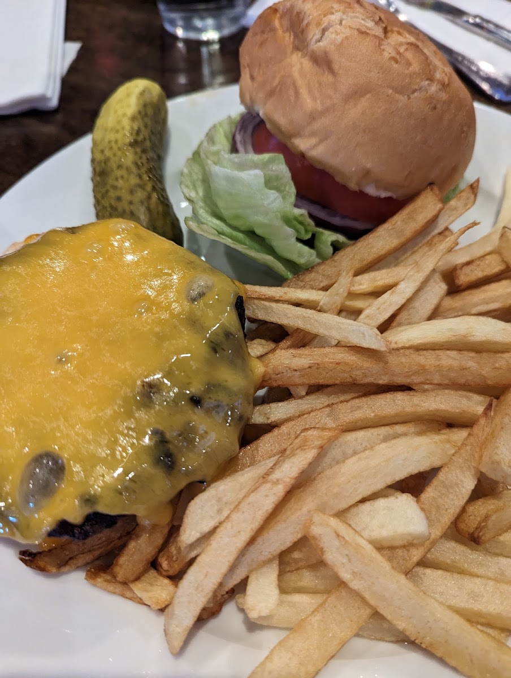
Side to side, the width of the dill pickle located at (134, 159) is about 32 mm.
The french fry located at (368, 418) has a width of 10 mm.
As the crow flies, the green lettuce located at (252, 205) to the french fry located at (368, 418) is 103 mm.
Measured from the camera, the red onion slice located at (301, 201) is 291 mm away.
